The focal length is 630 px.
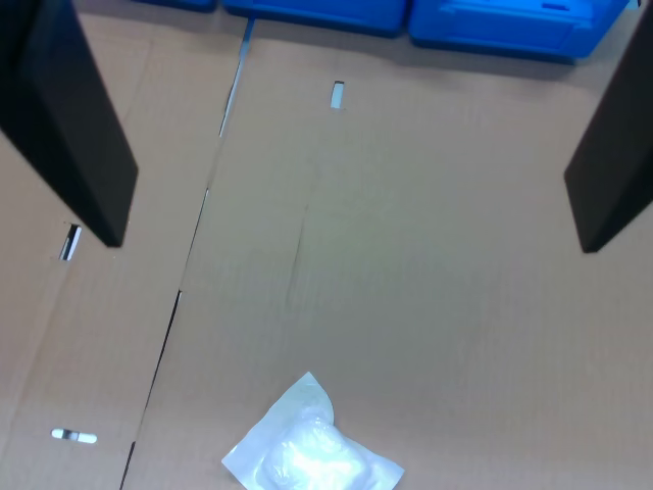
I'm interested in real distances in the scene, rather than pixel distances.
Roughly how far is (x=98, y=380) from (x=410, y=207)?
24.2 cm

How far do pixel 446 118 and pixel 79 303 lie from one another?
30.4cm

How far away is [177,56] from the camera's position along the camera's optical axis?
1.696 ft

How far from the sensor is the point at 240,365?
0.403 meters

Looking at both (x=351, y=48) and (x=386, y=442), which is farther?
(x=351, y=48)

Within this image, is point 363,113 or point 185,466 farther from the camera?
point 363,113

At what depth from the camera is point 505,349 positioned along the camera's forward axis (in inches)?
16.42

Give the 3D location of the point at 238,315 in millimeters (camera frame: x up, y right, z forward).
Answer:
(-48, -61, 419)

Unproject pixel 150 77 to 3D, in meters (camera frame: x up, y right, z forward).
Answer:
(0.133, -0.143, 0.506)

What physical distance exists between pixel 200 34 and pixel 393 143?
0.621 ft

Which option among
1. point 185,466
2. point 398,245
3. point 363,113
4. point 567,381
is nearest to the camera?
point 185,466

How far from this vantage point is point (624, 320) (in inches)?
16.96

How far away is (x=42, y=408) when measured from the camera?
38.5cm

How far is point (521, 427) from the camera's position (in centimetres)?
39.5

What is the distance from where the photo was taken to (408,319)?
42.3 centimetres

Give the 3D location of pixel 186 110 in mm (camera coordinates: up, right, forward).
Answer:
(104, -112, 493)

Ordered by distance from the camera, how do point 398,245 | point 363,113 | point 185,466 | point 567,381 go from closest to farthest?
point 185,466
point 567,381
point 398,245
point 363,113

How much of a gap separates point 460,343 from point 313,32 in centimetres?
29.1

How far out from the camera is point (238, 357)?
40.6 centimetres

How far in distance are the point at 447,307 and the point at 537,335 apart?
0.201 ft

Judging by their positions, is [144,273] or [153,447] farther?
[144,273]

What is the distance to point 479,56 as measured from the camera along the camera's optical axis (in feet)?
1.748

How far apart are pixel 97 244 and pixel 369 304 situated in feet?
0.630
